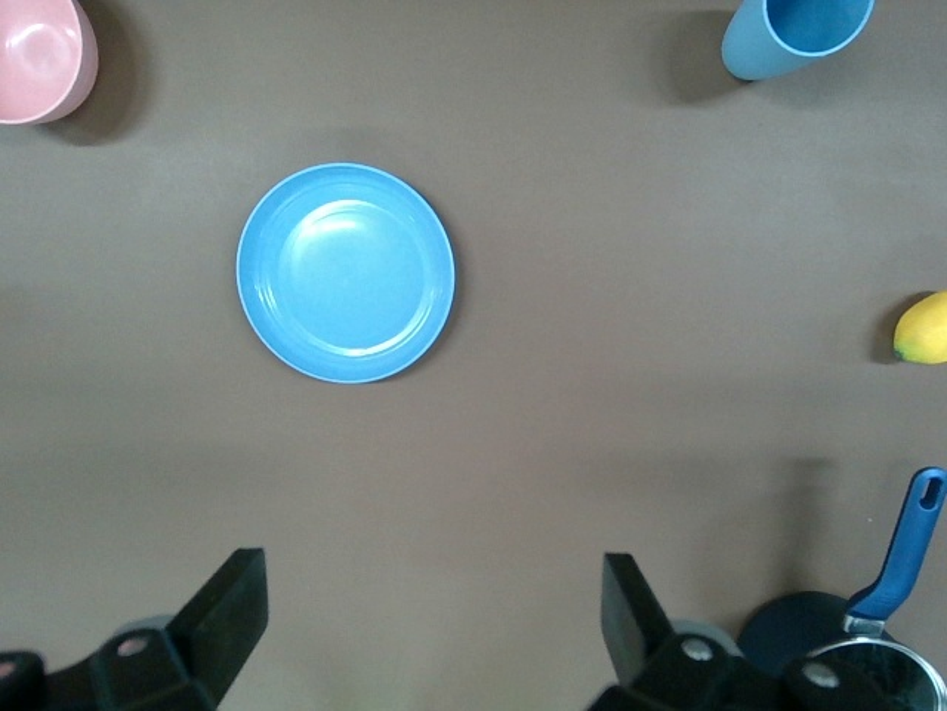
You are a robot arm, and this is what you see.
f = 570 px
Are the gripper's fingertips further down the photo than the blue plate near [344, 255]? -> Yes
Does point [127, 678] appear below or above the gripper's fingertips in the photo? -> Below
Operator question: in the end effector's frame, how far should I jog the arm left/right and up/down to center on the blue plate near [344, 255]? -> Left by 11.1 cm / up by 11.2 cm
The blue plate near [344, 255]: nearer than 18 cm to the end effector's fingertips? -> No
